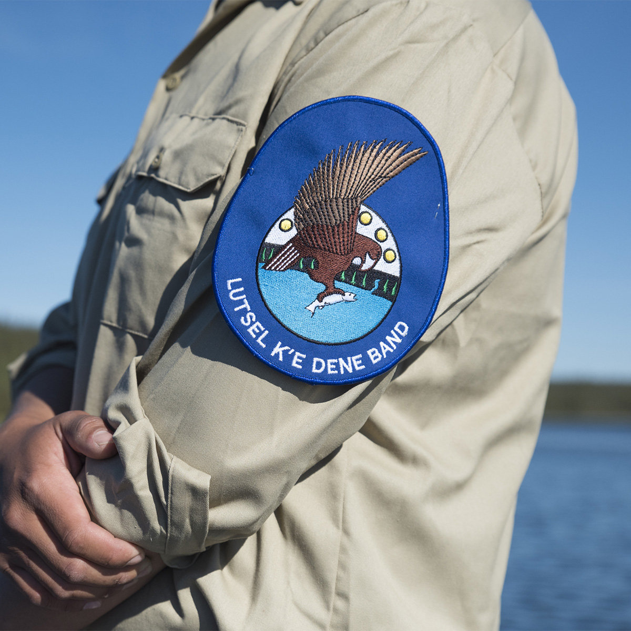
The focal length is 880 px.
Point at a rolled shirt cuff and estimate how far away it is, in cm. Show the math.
Location: (145, 484)
Endpoints: (110, 397), (183, 565)
Span in pixels = √((183 - 110)² + (565 - 397)²) = 183 px
Real span ≈ 10.3 cm
Distance from the camera = focal length × real span / span in pixels = 880 × 10.3 / 183 = 49.5 cm
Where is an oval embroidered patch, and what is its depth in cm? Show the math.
Location: (337, 243)
Endpoints: (296, 376), (375, 99)
Span in pixels = √((375 - 296)² + (376 - 99)²) = 288 px
Real span ≈ 16.4 cm
Distance from the camera = focal length × real span / span in pixels = 880 × 16.4 / 288 = 50.1 cm
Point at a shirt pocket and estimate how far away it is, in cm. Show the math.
Location: (165, 216)
Endpoints: (122, 328), (203, 118)
Span in pixels = √((203 - 122)² + (328 - 118)²) = 225 px
Real span ≈ 14.6 cm
Distance from the camera = focal length × real span / span in pixels = 880 × 14.6 / 225 = 57.1 cm
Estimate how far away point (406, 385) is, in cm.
55.0
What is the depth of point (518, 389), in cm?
60.8
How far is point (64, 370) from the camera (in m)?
0.702
